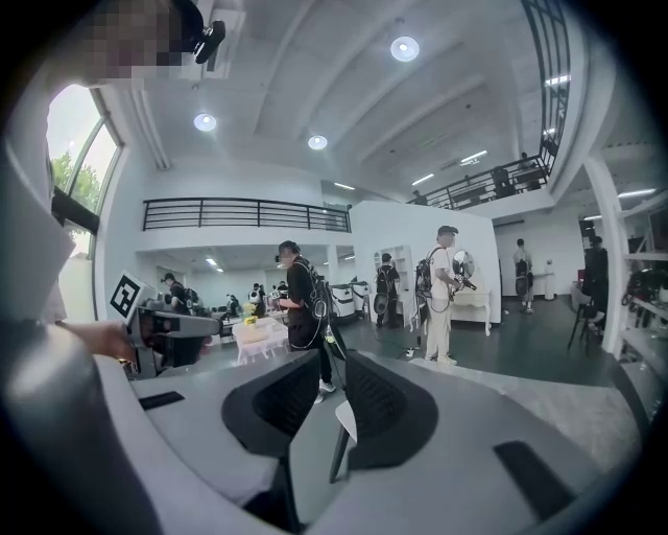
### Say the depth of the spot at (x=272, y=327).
174.9 cm

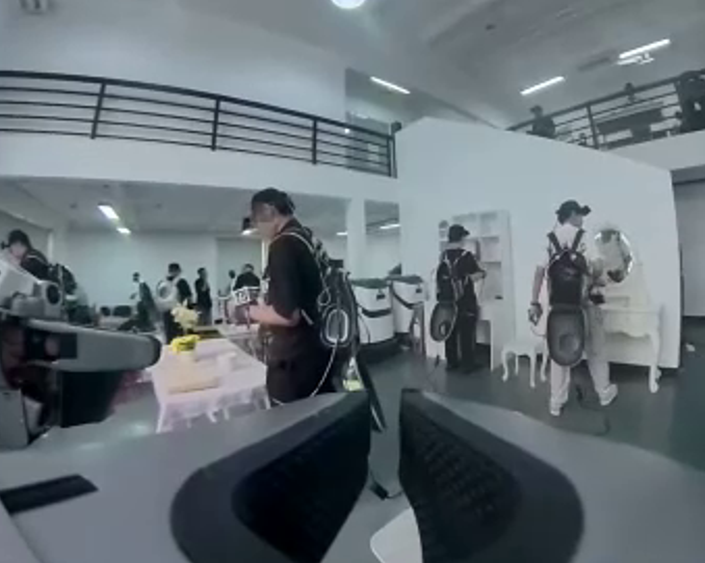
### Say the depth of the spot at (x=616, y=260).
259.5 cm

